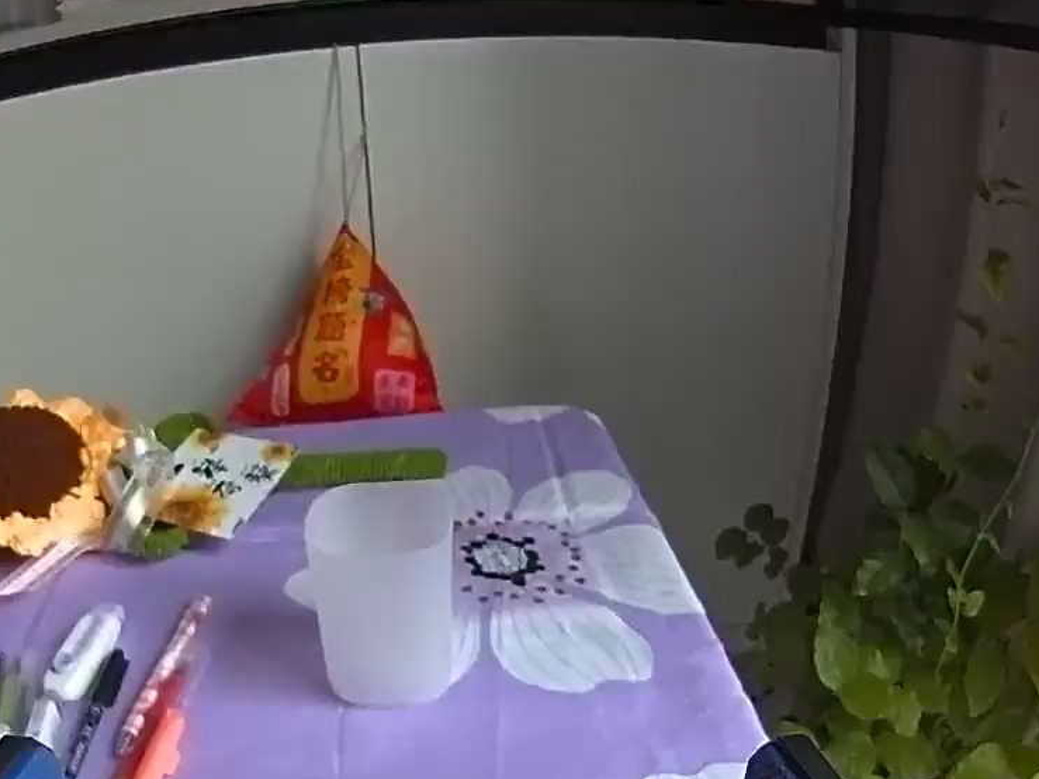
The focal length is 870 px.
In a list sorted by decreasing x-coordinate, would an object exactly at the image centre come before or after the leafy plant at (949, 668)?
after
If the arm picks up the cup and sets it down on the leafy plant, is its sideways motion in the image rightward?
yes
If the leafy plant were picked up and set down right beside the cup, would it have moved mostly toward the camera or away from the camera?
toward the camera
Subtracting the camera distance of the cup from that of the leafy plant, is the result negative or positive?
positive
